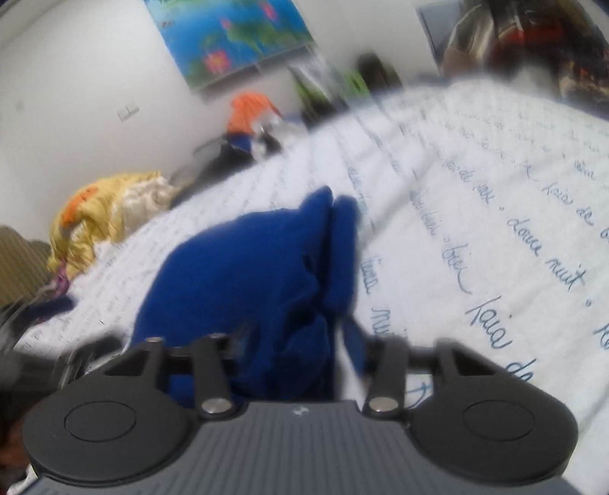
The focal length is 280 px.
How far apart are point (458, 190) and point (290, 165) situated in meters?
0.396

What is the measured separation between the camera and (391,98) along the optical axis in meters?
0.687

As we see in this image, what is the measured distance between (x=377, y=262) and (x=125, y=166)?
2334 mm

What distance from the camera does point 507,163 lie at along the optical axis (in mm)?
249

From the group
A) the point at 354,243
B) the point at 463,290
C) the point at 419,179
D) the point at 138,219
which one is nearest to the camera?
the point at 463,290

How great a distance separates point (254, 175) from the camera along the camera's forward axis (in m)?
0.657

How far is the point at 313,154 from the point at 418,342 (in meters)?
0.507

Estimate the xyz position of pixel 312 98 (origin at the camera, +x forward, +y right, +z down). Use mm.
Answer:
(2186, 81, -1358)

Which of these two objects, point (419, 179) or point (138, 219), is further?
point (138, 219)

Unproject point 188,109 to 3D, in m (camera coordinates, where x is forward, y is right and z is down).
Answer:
(1.939, -0.924, -1.180)

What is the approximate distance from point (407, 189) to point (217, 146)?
3.282 ft

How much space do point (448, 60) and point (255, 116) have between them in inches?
45.49

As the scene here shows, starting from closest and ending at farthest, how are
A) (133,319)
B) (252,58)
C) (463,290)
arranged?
1. (463,290)
2. (133,319)
3. (252,58)

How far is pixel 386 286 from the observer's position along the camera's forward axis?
20.8 centimetres

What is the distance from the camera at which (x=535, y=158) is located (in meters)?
0.230

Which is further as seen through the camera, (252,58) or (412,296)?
(252,58)

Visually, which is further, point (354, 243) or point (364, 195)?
point (364, 195)

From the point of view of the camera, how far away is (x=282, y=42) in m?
1.997

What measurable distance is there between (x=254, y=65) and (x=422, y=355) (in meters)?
2.581

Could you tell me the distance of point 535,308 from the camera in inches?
5.01

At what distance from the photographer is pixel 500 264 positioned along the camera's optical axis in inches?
6.57

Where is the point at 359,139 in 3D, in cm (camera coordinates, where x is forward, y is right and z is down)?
(52.8, 11.2, -23.5)

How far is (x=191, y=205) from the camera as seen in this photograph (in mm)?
720
